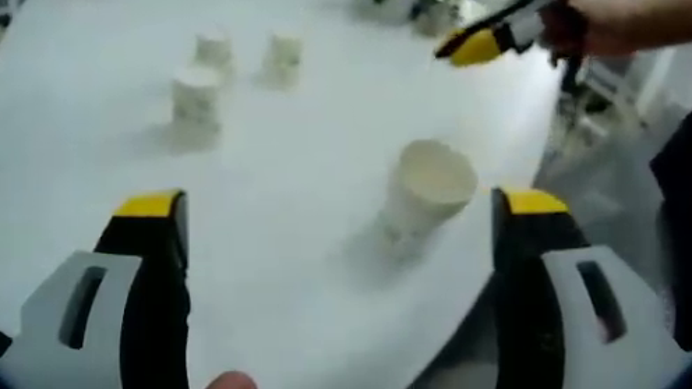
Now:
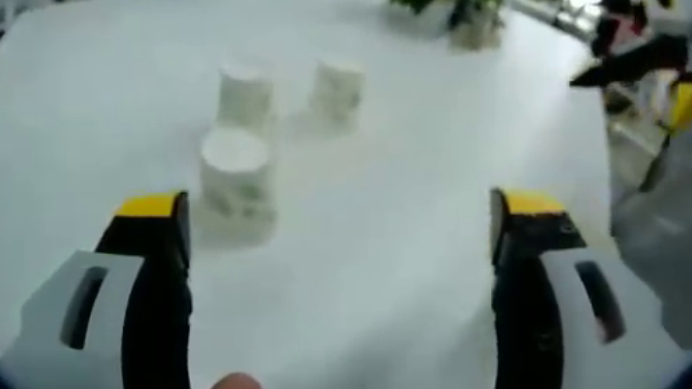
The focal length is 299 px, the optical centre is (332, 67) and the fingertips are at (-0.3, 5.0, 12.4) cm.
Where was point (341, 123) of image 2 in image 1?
[284, 80]
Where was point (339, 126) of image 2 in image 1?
[284, 83]
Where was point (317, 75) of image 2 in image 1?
[270, 44]
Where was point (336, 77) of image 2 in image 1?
[282, 43]
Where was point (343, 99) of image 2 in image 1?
[283, 59]
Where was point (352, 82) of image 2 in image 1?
[291, 47]
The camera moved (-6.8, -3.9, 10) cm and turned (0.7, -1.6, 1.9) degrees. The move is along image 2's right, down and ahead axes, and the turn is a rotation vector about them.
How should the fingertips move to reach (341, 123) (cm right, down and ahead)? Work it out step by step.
Match in image 1: (284, 80)
Lens distortion: small
Without the rotation = (284, 80) rotated by (-0.7, 1.6, -1.9) degrees = (293, 85)
Parallax in x = 293 - 341 = -48 px
Pixels from centre = 293 - 332 = -39 px
Depth = (focal length * move right - pixels from centre * move ahead) / parallax = (299 * (-6.8) - (-39) * 10) / (-48) = (-2033.2 - (-390)) / (-48) = -1643.2 / (-48) = 34.2 cm
Right of the camera = (x - centre x) * depth / focal length = (341 - 332) * 34.2 / 299 = 1.0 cm
Down from the camera = (y - centre y) * depth / focal length = (123 - 67) * 34.2 / 299 = 6.4 cm
From the fingertips = (right, down, depth) - fingertips = (1.0, 6.4, 34.2) - (-0.3, 5.0, 12.4) = (1.3, 1.4, 21.8) cm
Is that point where the fingertips would close? no
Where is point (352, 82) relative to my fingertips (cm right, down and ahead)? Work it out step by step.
Match in image 1: (291, 47)
Lens distortion: small
Without the rotation = (291, 47) rotated by (-0.7, 1.6, -1.9) degrees = (299, 52)
Parallax in x = 299 - 352 = -53 px
Pixels from centre = 299 - 332 = -33 px
Depth = (focal length * move right - pixels from centre * move ahead) / parallax = (299 * (-6.8) - (-33) * 10) / (-53) = (-2033.2 - (-330)) / (-53) = -1703.2 / (-53) = 32.1 cm
Right of the camera = (x - centre x) * depth / focal length = (352 - 332) * 32.1 / 299 = 2.1 cm
Down from the camera = (y - centre y) * depth / focal length = (82 - 67) * 32.1 / 299 = 1.6 cm
From the fingertips = (right, down, depth) - fingertips = (2.1, 1.6, 32.1) - (-0.3, 5.0, 12.4) = (2.4, -3.4, 19.7) cm
Is that point where the fingertips would close? no
